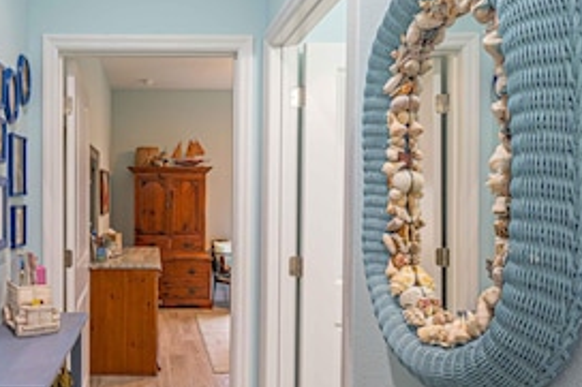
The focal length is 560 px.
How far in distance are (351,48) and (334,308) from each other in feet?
4.28

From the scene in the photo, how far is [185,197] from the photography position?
6.73m

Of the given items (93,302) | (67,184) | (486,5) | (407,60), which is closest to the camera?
(486,5)

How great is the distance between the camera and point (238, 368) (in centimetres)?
249

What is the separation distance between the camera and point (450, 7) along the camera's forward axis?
3.30 feet

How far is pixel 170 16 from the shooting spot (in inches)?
94.6

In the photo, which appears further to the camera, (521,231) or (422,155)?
(422,155)

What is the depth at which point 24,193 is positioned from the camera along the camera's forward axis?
6.95ft

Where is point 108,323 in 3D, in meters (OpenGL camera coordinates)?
(-1.40, -0.99, -4.04)

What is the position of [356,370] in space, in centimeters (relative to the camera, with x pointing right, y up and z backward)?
(13, -42, -138)

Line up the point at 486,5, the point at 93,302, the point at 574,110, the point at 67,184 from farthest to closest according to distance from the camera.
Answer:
1. the point at 93,302
2. the point at 67,184
3. the point at 486,5
4. the point at 574,110

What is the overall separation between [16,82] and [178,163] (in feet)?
15.5

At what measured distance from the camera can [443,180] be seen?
1119mm

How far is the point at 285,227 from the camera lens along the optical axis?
2.41 metres

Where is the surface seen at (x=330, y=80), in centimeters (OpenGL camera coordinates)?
(13, 47, -247)

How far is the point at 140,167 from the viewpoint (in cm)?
656

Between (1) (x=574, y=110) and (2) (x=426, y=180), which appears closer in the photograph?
(1) (x=574, y=110)

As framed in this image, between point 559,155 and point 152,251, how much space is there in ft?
15.7

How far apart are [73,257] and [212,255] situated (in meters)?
4.71

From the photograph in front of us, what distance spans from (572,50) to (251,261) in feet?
6.07

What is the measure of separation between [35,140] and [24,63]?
1.06ft

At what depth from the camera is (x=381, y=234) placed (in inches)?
46.9

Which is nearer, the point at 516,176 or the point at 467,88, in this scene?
the point at 516,176
